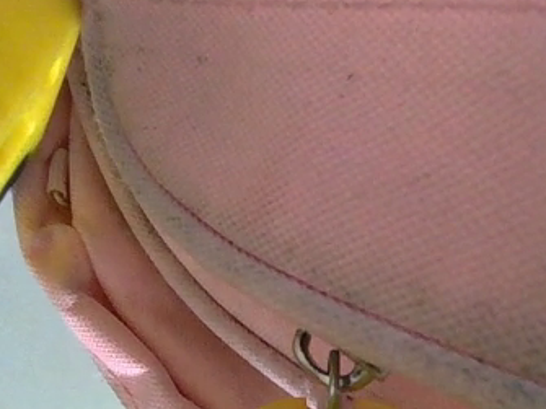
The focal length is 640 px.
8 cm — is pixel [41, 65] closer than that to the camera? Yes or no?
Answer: no
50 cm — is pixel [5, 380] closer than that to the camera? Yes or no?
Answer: yes
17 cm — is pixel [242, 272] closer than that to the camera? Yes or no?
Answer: yes
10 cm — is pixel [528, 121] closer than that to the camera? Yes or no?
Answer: yes
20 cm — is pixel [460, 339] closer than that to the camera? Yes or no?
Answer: yes
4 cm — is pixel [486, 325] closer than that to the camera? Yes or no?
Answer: no
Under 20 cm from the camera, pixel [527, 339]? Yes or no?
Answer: yes
